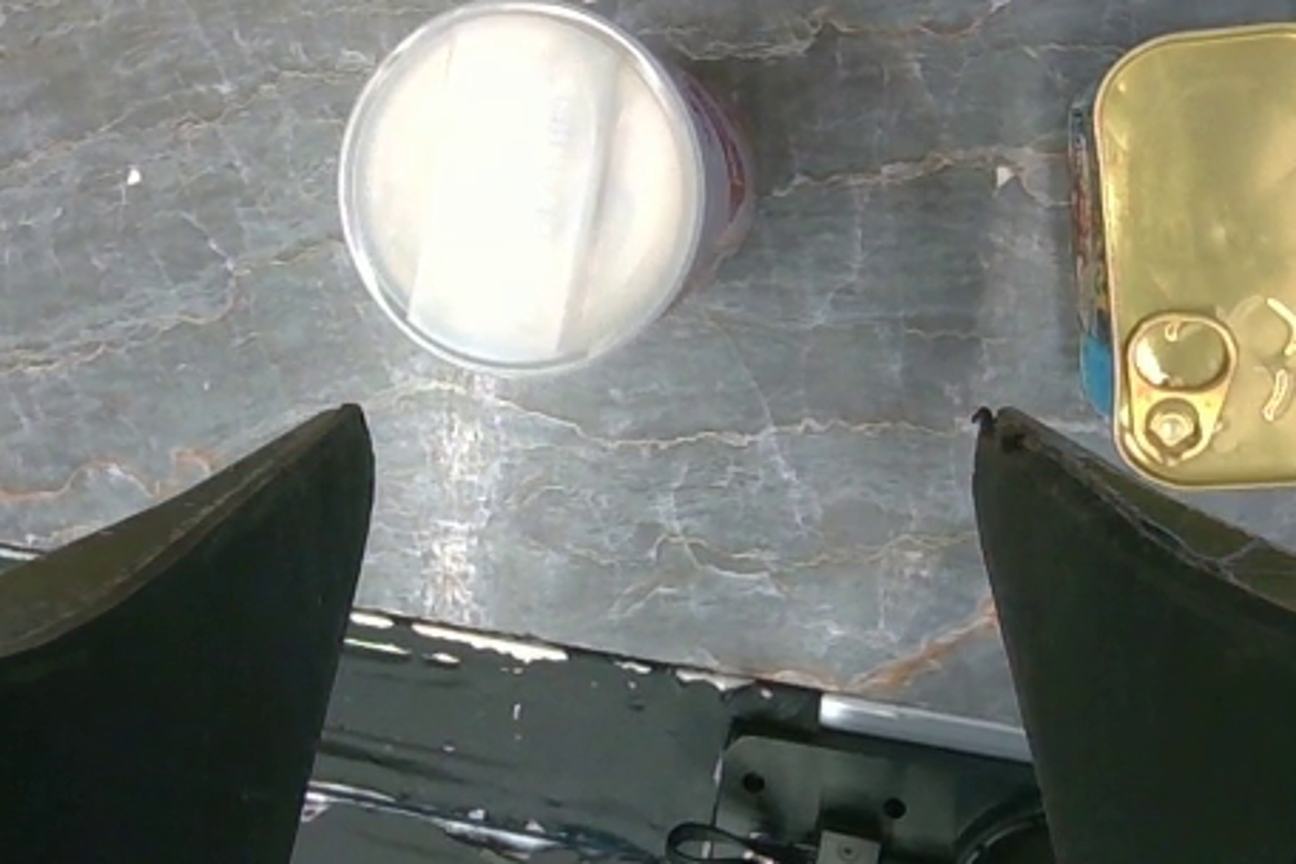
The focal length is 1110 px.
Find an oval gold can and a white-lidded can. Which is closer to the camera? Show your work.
Oval gold can: at (1223, 129), depth ≈ 23.8 cm
White-lidded can: at (547, 180), depth ≈ 18.9 cm
Compare the depths: 18.9 < 23.8
Closer: white-lidded can
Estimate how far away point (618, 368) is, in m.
0.318
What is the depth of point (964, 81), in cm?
29.2
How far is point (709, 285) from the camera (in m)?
0.310
